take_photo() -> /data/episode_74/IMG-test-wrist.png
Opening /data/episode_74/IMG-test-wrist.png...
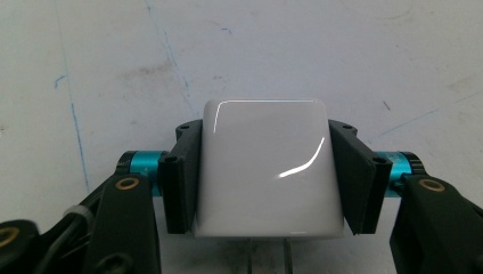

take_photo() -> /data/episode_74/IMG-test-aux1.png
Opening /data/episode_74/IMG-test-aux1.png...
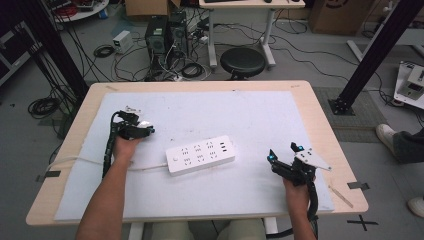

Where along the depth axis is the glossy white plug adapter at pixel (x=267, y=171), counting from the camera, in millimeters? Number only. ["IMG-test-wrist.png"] 82
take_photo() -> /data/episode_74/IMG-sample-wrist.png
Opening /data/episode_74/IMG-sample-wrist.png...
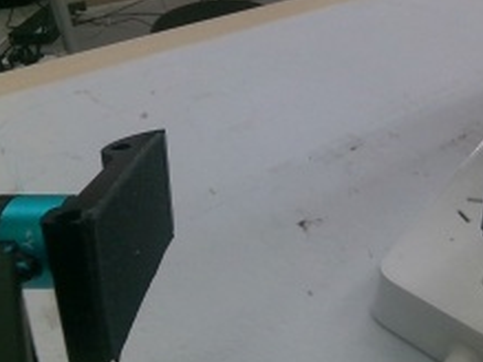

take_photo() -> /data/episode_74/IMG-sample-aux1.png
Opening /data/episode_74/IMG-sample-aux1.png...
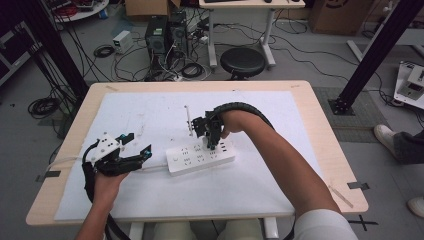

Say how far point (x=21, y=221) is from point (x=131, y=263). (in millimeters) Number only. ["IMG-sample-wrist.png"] 19
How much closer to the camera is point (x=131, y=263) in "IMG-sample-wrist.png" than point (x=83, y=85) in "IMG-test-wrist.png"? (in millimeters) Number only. 41
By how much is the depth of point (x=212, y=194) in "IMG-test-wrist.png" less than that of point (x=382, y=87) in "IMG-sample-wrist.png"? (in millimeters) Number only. 281
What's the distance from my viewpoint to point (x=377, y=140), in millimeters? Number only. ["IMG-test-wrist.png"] 117
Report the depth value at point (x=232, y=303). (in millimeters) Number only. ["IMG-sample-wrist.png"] 220
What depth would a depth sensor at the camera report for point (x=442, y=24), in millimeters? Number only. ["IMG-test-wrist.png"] 151
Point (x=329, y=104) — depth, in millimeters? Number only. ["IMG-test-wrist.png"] 125
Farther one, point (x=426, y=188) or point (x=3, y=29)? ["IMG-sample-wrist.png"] point (x=3, y=29)
